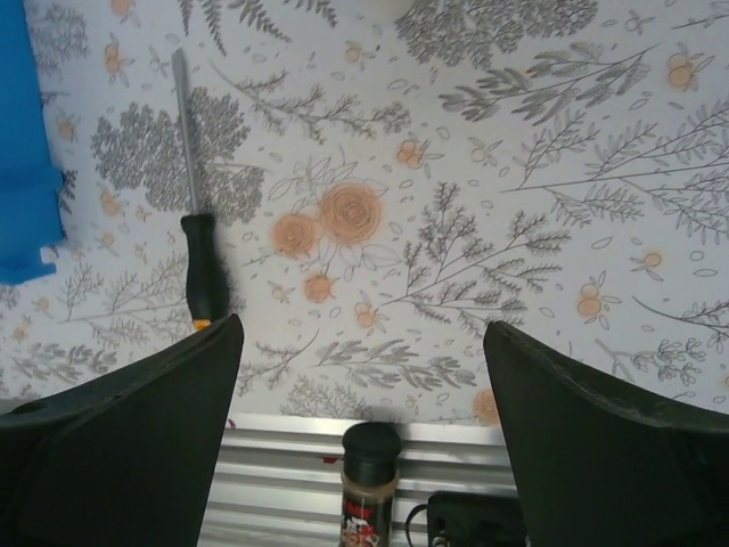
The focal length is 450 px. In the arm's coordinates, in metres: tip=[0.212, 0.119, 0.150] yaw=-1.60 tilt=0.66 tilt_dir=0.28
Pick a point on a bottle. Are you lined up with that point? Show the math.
Bottle: at (369, 486)
Going straight down, the gripper lands at: (416, 249)
Error right in the picture ≈ -0.023 m
Error up in the picture ≈ -0.154 m
Picture right, in the arm's axes = (cos(yaw), sin(yaw)) = (cos(-1.60), sin(-1.60)) = (-0.029, -1.000)
Picture up, in the arm's axes = (-sin(yaw), cos(yaw)) = (1.000, -0.029)
Move = error right * picture right + error up * picture up = -0.023 * (-0.029, -1.000) + (-0.154) * (1.000, -0.029) = (-0.153, 0.027) m
New position = tip + move = (0.212, 0.119) + (-0.153, 0.027) = (0.059, 0.146) m
Distance to move = sqrt((-0.153)^2 + 0.027^2) = 0.155 m
Lined up (within 0.02 m)? 0.155 >= 0.02, so no
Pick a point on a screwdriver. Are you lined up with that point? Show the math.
Screwdriver: at (196, 213)
Going straight down, the gripper lands at: (416, 249)
Error right in the picture ≈ -0.147 m
Error up in the picture ≈ 0.021 m
Picture right, in the arm's axes = (cos(yaw), sin(yaw)) = (cos(-1.60), sin(-1.60)) = (-0.029, -1.000)
Picture up, in the arm's axes = (-sin(yaw), cos(yaw)) = (1.000, -0.029)
Move = error right * picture right + error up * picture up = -0.147 * (-0.029, -1.000) + 0.021 * (1.000, -0.029) = (0.025, 0.146) m
New position = tip + move = (0.212, 0.119) + (0.025, 0.146) = (0.237, 0.265) m
Distance to move = sqrt(0.025^2 + 0.146^2) = 0.148 m
Lined up (within 0.02 m)? 0.148 >= 0.02, so no
